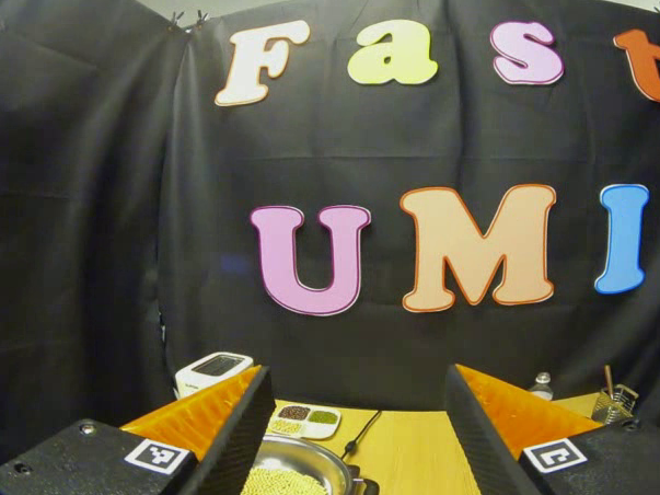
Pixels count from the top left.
viewer distance to pixel column 598, row 148 ... 583 mm
camera depth of pixel column 385, row 164 ... 744 mm
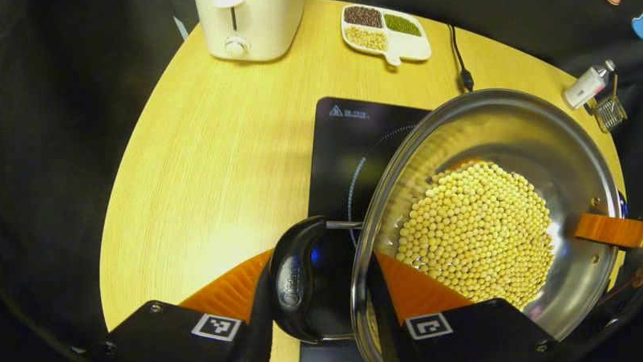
viewer distance to pixel column 438, row 169 ... 195 mm
camera depth of pixel column 281, row 8 ... 207 mm
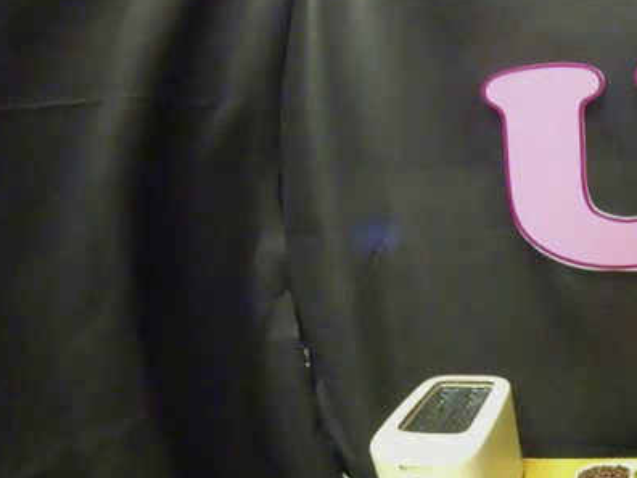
viewer distance to the toaster at column 447, row 456 ... 451 mm
camera depth of pixel column 398, row 0 ... 714 mm
